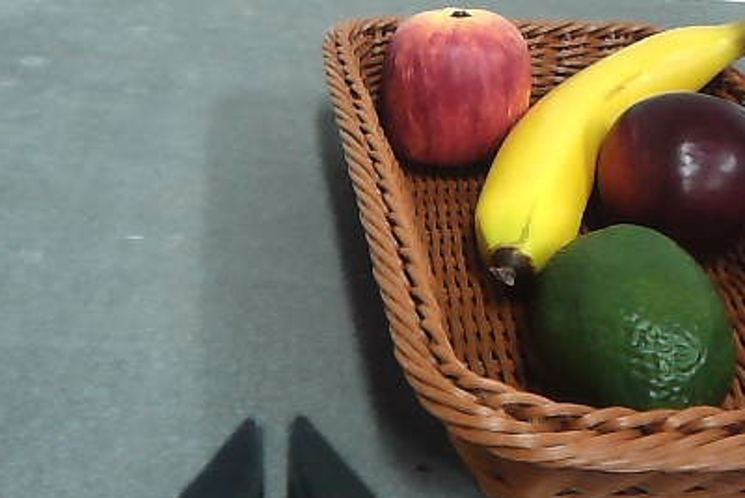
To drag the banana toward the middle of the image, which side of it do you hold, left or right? Left
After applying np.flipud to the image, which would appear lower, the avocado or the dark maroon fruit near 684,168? The dark maroon fruit
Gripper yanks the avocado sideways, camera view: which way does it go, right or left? Left
